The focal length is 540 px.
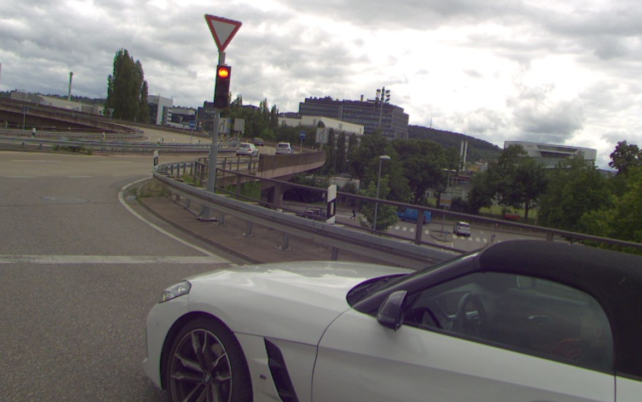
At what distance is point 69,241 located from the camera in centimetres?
833

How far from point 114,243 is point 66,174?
14371 millimetres

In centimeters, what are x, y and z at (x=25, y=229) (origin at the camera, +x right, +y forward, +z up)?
(-463, 895, -42)

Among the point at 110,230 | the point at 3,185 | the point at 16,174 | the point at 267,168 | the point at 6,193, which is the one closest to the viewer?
the point at 110,230

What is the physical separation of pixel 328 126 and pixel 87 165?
35290 millimetres

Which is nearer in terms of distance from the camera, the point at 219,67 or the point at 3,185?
the point at 219,67

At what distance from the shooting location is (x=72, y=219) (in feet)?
34.3

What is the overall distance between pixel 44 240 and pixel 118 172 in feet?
61.4

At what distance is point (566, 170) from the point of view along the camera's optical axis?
58.7 m

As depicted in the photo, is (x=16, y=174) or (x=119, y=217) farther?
(x=16, y=174)

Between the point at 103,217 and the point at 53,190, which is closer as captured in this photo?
the point at 103,217

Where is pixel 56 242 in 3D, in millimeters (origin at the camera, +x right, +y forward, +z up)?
(-3795, 8184, -568)

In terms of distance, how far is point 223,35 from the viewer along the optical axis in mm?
11960

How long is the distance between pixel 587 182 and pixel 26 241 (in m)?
51.4

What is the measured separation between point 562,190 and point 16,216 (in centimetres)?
5162

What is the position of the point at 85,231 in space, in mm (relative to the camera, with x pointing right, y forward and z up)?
(-3889, 9375, -482)

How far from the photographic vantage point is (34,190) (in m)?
15.1

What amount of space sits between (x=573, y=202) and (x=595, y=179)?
3060 millimetres

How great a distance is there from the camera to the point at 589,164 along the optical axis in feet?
187

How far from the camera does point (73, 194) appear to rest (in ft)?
50.3

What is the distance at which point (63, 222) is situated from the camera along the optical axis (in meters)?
10.1

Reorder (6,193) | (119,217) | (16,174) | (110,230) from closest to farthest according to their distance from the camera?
(110,230) < (119,217) < (6,193) < (16,174)

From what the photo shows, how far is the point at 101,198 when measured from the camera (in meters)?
15.2
